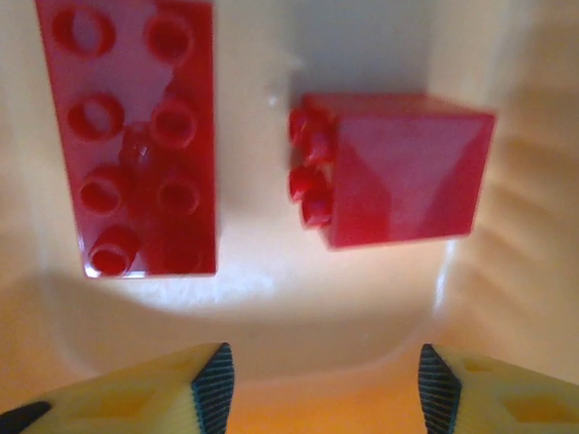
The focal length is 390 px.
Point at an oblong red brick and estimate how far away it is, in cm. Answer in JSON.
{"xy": [133, 128], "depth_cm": 8.3}
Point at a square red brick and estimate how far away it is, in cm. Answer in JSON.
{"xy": [397, 171], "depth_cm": 8.9}
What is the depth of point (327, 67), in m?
0.104
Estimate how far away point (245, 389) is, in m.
0.146
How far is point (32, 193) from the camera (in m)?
0.101
